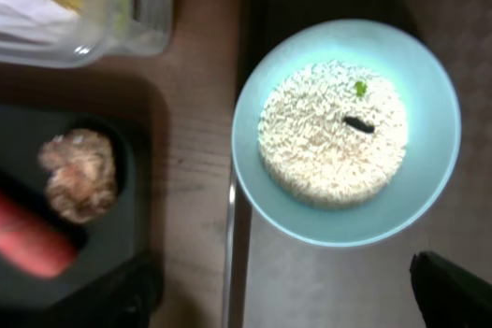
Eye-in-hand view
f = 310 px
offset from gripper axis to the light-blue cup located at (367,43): right by 0.045 m and up by 0.057 m
